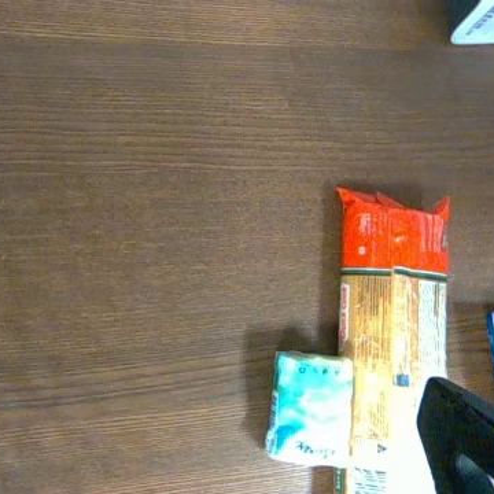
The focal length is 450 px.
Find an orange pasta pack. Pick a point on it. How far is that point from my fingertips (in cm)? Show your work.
Where the fingertips would meet: at (199, 405), depth ≈ 9.5 cm
Orange pasta pack: at (395, 244), depth ≈ 33.2 cm
Forward = object depth - fingertip depth = 33.2 - 9.5 = 23.7 cm
Right of the fingertips ≈ 14.4 cm
Down from the fingertips ≈ -3.6 cm
Distance = √(forward² + right² + down²) = √(23.7² + 14.4² + (-3.6)²) = 28.0 cm
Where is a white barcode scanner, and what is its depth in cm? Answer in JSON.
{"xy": [486, 21], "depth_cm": 37.0}
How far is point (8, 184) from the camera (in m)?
0.321
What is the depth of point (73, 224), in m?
0.326
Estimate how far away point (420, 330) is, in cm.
32.4
